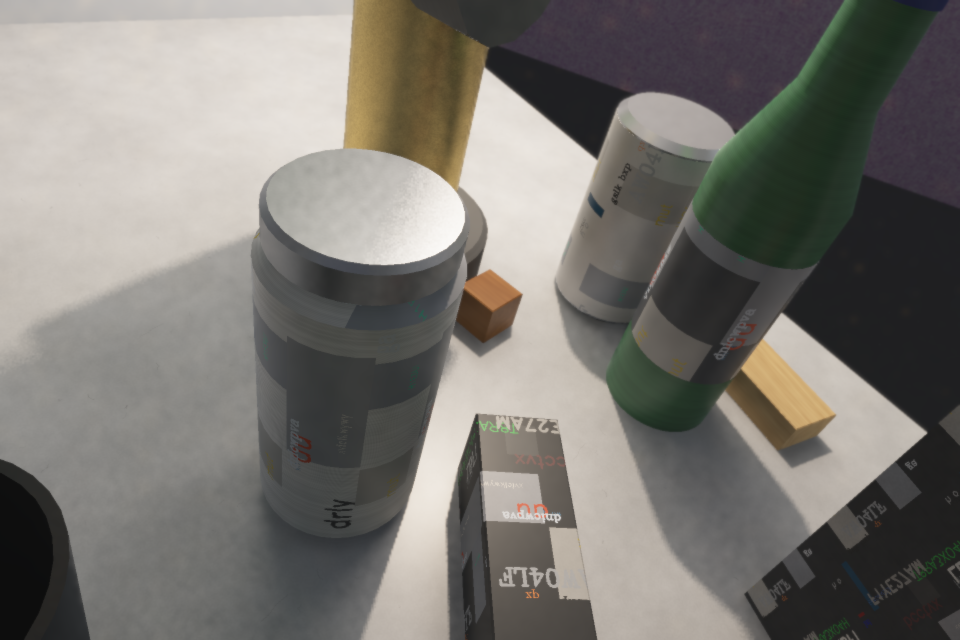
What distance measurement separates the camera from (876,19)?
22.0 centimetres

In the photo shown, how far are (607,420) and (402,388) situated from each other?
16.9cm

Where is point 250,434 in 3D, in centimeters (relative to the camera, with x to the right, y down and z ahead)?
(-10.4, 5.2, 29.5)

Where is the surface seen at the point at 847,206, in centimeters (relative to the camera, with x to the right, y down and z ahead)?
(14.5, -4.5, 25.8)

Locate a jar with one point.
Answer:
(351, 331)

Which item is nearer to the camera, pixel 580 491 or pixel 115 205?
pixel 580 491

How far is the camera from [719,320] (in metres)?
0.293

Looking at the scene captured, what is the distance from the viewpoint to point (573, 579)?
230mm

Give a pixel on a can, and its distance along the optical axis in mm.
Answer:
[636, 201], 341 mm

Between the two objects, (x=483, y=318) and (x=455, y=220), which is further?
(x=483, y=318)

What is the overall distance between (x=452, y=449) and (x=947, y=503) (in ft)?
0.631

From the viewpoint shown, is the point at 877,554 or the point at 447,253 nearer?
the point at 447,253

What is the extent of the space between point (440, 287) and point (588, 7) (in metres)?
2.911

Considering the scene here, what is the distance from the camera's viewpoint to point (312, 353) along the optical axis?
18.9cm

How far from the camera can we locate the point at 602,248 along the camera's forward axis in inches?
14.46

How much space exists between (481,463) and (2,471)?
0.155 meters

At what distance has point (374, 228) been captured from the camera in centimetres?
18.2

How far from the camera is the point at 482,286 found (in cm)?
36.2

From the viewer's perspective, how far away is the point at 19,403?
0.927ft
